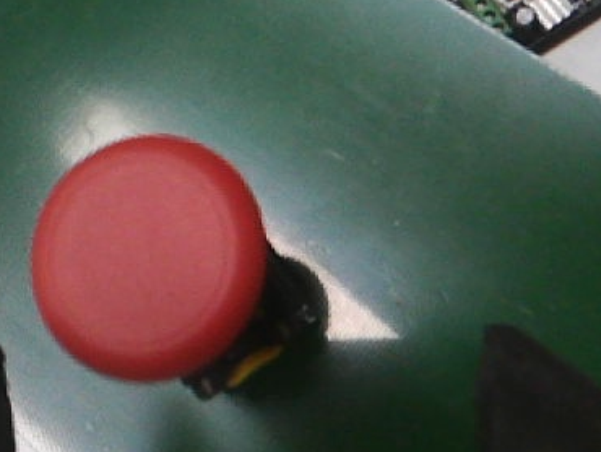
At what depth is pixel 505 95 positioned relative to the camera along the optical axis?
19.7cm

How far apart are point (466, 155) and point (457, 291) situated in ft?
0.11

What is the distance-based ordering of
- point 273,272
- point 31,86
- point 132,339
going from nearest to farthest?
point 132,339 < point 273,272 < point 31,86

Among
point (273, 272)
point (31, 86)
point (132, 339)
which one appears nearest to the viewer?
point (132, 339)

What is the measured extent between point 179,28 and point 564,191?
0.10 metres

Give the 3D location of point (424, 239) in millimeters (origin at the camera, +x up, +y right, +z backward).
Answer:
(-3, 29, -194)

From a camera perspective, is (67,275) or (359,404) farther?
(359,404)

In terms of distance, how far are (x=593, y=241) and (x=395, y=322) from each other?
48 millimetres

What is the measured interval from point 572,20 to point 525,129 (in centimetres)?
8.7

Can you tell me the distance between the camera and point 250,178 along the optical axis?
201 mm

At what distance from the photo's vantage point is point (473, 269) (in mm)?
191

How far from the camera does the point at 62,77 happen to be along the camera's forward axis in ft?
0.69

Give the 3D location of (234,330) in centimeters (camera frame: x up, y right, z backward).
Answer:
(-1.4, -0.9, -11.1)

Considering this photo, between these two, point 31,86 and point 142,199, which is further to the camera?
point 31,86

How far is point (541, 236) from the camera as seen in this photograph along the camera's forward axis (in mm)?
191

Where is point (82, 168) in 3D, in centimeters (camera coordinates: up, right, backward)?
(0.8, -3.2, -11.5)

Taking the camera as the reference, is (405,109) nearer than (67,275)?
No

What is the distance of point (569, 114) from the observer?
0.639ft

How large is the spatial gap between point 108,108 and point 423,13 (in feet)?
0.28

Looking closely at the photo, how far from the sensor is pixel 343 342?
0.19 m

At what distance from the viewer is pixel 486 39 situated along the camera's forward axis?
200 millimetres

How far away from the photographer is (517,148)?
0.20 m
